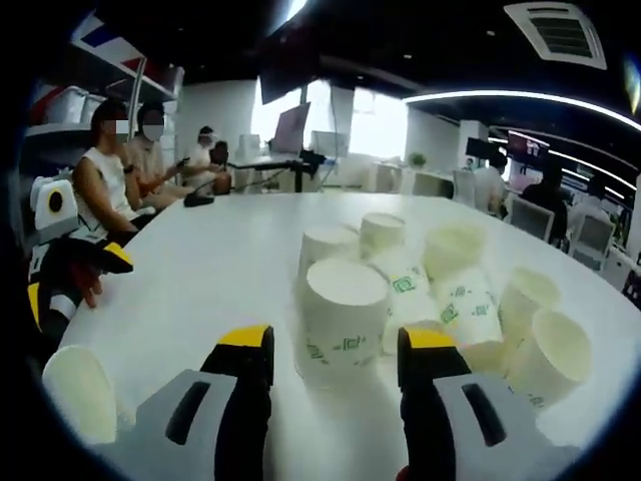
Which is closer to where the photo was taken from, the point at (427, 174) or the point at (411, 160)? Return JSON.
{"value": "point at (427, 174)"}
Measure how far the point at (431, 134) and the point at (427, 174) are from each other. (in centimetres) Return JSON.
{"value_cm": 251}
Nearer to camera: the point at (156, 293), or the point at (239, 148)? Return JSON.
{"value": "point at (156, 293)"}
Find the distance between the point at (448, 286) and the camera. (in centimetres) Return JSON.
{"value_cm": 17}
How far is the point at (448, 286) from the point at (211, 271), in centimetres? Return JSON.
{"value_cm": 28}
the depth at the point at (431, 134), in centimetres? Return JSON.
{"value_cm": 488}
